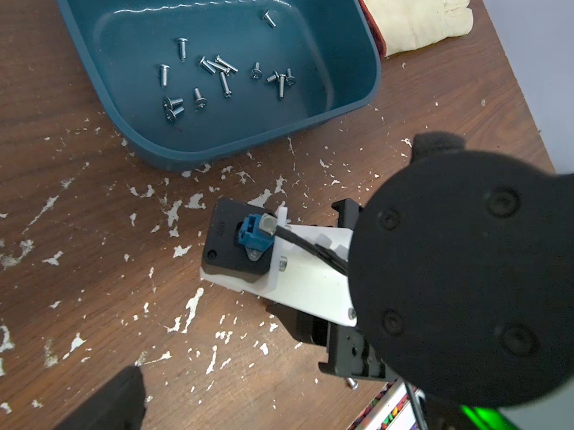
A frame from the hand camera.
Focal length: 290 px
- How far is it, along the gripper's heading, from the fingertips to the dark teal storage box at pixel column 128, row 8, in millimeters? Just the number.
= 234
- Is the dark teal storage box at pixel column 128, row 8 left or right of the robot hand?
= left
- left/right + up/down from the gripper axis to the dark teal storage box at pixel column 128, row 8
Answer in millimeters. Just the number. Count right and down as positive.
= (-129, -126)
